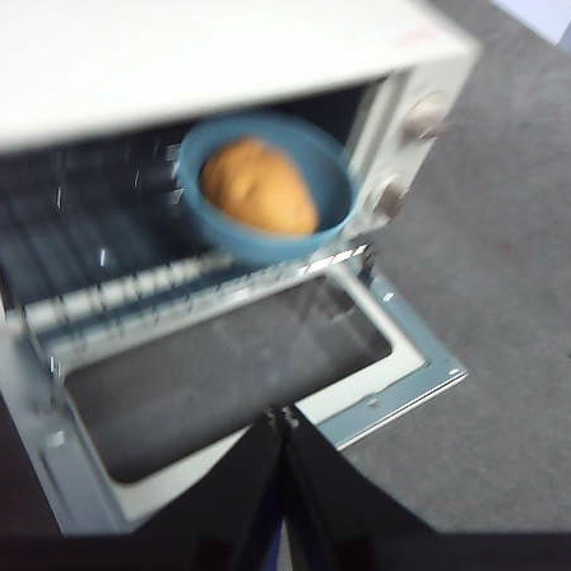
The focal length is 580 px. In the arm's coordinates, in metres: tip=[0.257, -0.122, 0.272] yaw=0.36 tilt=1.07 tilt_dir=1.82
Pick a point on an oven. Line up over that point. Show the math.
Oven: at (135, 344)
Spot straight below the gripper: below the picture
Offset right in the picture ~ -0.061 m
Offset up in the picture ~ 0.204 m
Picture right, in the arm's axes = (cos(yaw), sin(yaw)) = (cos(0.36), sin(0.36)) = (0.936, 0.352)
Picture up, in the arm's axes = (-sin(yaw), cos(yaw)) = (-0.352, 0.936)
Move = offset right * picture right + offset up * picture up = -0.061 * (0.936, 0.352) + 0.204 * (-0.352, 0.936) = (-0.129, 0.169) m
New position = tip + move = (0.257, -0.122) + (-0.129, 0.169) = (0.128, 0.047) m
Length of the move = sqrt((-0.129)**2 + 0.169**2) = 0.213 m
Lined up already (within 0.02 m)? 0.213 >= 0.02, so no
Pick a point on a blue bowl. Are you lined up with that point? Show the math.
Blue bowl: at (316, 153)
Spot straight below the gripper: below the picture
Offset right in the picture ~ 0.052 m
Offset up in the picture ~ 0.303 m
Picture right, in the arm's axes = (cos(yaw), sin(yaw)) = (cos(0.36), sin(0.36)) = (0.936, 0.352)
Picture up, in the arm's axes = (-sin(yaw), cos(yaw)) = (-0.352, 0.936)
Move = offset right * picture right + offset up * picture up = 0.052 * (0.936, 0.352) + 0.303 * (-0.352, 0.936) = (-0.058, 0.302) m
New position = tip + move = (0.257, -0.122) + (-0.058, 0.302) = (0.199, 0.180) m
Length of the move = sqrt((-0.058)**2 + 0.302**2) = 0.308 m
Lined up (within 0.02 m)? 0.308 >= 0.02, so no
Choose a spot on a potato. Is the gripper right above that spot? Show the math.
Potato: at (251, 179)
Spot straight below the gripper: below the picture
Offset right in the picture ~ 0.005 m
Offset up in the picture ~ 0.254 m
Picture right, in the arm's axes = (cos(yaw), sin(yaw)) = (cos(0.36), sin(0.36)) = (0.936, 0.352)
Picture up, in the arm's axes = (-sin(yaw), cos(yaw)) = (-0.352, 0.936)
Move = offset right * picture right + offset up * picture up = 0.005 * (0.936, 0.352) + 0.254 * (-0.352, 0.936) = (-0.085, 0.240) m
New position = tip + move = (0.257, -0.122) + (-0.085, 0.240) = (0.172, 0.118) m
Length of the move = sqrt((-0.085)**2 + 0.240**2) = 0.255 m
Lined up (within 0.02 m)? 0.255 >= 0.02, so no
